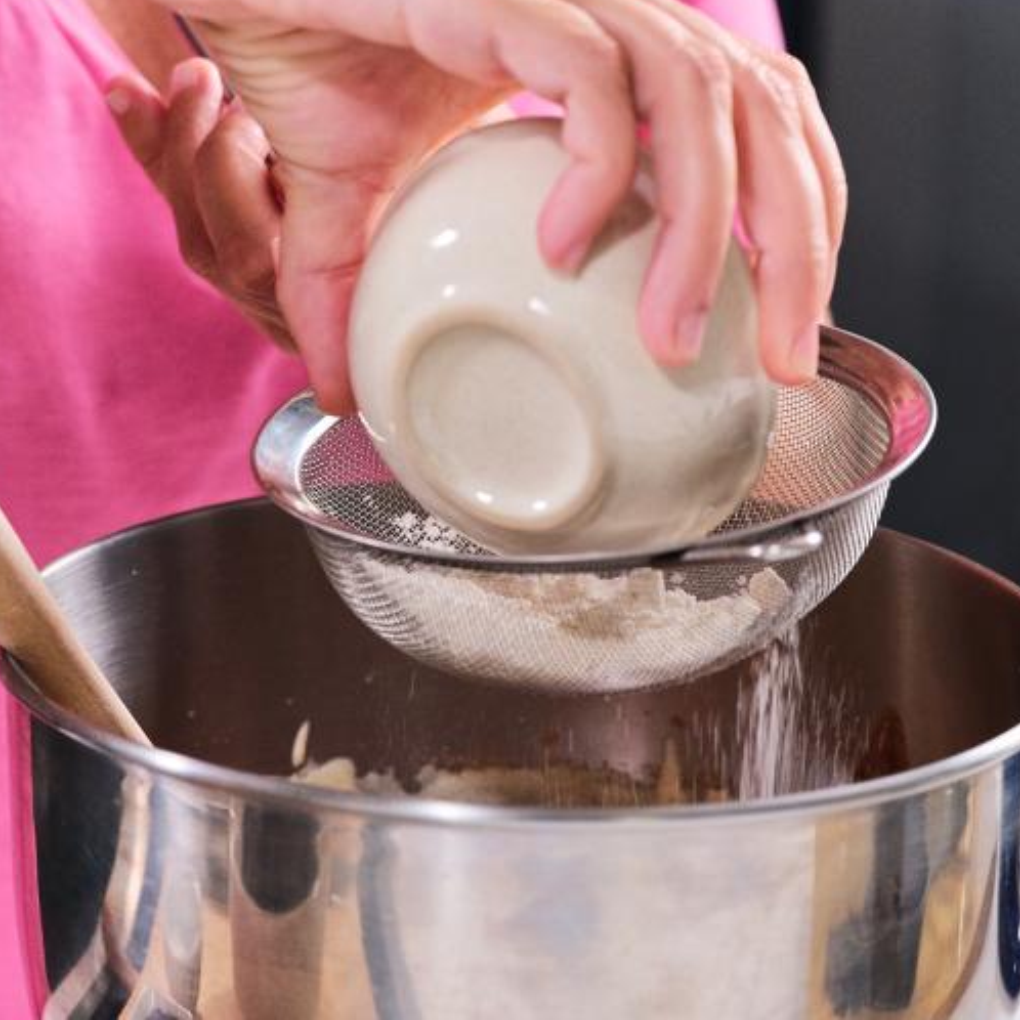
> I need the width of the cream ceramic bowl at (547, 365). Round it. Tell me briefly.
Close to 9 centimetres.
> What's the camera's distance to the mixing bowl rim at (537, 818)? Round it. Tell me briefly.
63 centimetres.
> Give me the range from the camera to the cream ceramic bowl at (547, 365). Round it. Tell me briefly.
I'd estimate 70 centimetres.
